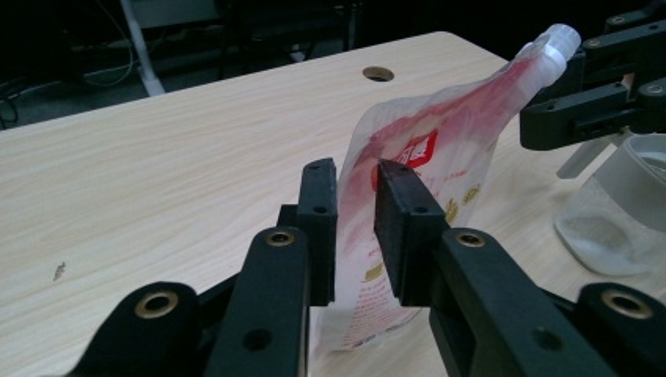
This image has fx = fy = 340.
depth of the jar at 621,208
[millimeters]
~267 mm.

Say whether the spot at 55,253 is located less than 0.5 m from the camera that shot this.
Yes.

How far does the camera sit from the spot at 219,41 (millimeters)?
~1916 mm.

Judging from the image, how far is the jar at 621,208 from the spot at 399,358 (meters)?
~0.211 m.

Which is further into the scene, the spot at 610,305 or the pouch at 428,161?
The pouch at 428,161.

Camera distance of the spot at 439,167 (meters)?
~0.136 m.

